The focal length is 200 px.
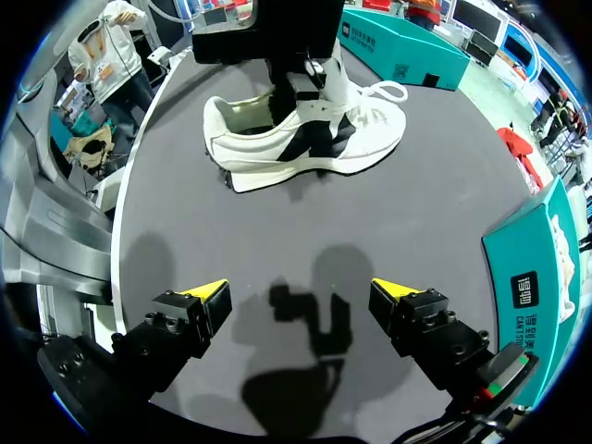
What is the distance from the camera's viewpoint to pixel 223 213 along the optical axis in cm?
25.4

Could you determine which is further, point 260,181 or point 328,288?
point 260,181

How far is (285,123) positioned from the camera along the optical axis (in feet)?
0.60

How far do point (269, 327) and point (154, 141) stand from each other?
1.449 feet

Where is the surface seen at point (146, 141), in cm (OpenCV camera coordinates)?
(-36.5, -16.9, 33.6)

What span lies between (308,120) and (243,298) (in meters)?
0.21

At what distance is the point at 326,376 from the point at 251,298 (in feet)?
0.44

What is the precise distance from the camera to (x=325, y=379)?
16.6 cm

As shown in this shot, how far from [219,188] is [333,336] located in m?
0.25

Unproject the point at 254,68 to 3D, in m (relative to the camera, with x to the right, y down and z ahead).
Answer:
(-0.123, -0.387, 0.413)

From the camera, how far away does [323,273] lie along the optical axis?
219 mm

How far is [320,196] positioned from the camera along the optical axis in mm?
256

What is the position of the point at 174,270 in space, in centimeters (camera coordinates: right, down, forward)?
(-17.6, 8.0, 22.4)

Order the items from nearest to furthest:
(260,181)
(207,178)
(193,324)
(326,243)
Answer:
(193,324) → (326,243) → (260,181) → (207,178)

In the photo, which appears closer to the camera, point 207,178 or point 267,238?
point 267,238

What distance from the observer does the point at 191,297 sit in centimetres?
7.2

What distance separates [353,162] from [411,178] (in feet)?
0.32

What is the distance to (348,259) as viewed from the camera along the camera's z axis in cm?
22.3

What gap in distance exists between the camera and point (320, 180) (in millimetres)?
265

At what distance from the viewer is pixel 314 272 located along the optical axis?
0.719 feet

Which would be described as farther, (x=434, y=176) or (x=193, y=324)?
(x=434, y=176)

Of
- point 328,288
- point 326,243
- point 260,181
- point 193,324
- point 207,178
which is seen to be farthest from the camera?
point 207,178

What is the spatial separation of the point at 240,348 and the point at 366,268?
18.0 centimetres
